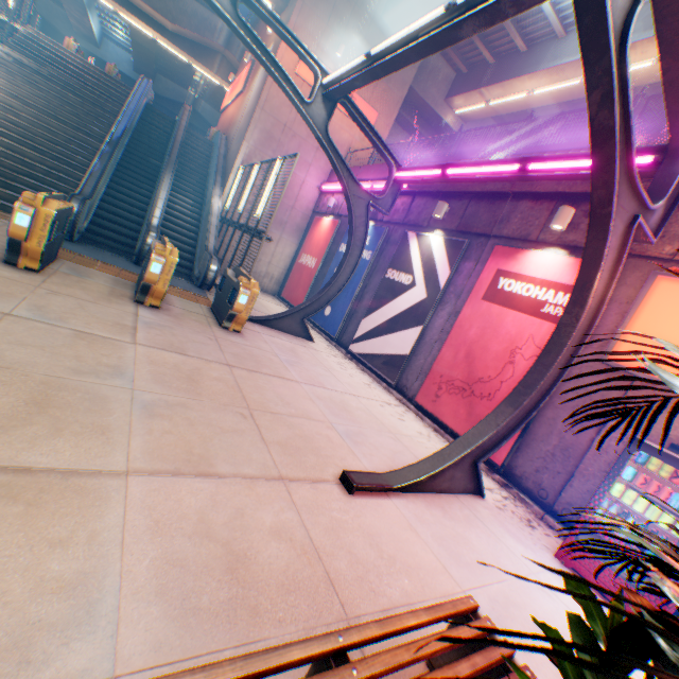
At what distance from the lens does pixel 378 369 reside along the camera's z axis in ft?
33.5

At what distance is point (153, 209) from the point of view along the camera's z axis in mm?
11805

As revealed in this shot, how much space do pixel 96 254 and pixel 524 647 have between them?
38.9ft

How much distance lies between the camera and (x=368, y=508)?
396 cm

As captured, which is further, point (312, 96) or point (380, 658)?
point (312, 96)

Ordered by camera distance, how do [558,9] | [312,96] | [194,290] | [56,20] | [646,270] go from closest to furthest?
[646,270]
[312,96]
[194,290]
[558,9]
[56,20]

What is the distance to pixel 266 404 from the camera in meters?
5.36

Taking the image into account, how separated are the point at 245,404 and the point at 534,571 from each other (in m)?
4.38

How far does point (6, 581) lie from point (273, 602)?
1.55 meters

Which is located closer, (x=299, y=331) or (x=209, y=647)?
(x=209, y=647)

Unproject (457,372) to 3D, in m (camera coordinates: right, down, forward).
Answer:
(2.79, 0.79, 8.01)

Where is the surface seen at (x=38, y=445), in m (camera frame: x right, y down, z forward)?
(-2.45, 0.86, 2.77)

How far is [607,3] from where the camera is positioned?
3215mm

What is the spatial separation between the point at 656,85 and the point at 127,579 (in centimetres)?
2323

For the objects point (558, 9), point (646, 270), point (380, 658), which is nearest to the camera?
point (380, 658)

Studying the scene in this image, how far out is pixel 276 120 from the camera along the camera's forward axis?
15352 millimetres

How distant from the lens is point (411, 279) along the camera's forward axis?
33.3 feet

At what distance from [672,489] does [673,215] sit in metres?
4.44

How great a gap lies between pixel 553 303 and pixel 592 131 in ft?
11.2

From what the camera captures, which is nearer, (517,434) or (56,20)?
(517,434)

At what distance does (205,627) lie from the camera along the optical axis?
2.07 meters

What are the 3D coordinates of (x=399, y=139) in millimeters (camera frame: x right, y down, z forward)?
(3802, -12683, 21531)

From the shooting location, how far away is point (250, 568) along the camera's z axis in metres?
2.58
